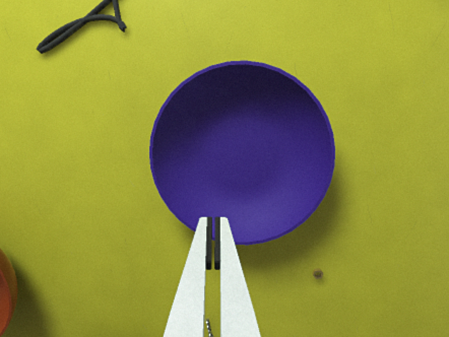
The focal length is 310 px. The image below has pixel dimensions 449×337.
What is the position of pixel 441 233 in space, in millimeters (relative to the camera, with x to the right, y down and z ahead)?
(216, 65, 309)

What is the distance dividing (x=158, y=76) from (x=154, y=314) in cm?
27.2

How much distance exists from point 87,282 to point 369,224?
0.328m

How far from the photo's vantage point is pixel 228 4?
29.1 cm

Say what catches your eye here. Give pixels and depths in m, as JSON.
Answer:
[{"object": "bowl", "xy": [243, 151], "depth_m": 0.311}, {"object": "bolt", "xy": [209, 330], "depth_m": 0.356}, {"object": "nut", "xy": [317, 276], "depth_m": 0.330}]

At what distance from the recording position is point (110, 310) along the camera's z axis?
14.63 inches

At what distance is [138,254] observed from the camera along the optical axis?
1.154 ft

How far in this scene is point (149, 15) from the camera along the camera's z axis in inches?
11.82

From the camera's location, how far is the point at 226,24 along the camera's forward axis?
0.965 feet

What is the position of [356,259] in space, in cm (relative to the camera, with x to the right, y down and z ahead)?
(13.9, 9.6, 32.4)

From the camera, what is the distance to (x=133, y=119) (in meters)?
0.321

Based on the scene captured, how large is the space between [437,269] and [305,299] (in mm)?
138

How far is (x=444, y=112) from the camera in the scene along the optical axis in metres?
0.288

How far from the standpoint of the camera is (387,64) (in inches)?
11.25
